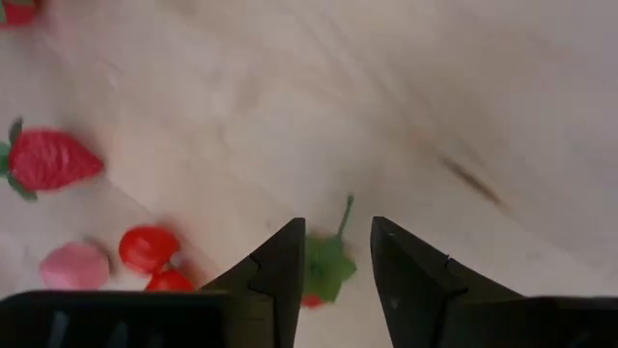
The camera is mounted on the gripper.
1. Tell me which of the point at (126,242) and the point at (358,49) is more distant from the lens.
the point at (126,242)
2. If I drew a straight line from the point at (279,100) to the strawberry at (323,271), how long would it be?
6.7 centimeters
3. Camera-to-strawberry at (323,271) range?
11.9 centimeters
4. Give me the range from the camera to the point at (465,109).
9.8 centimeters
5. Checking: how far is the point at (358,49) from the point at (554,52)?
5.6 centimeters
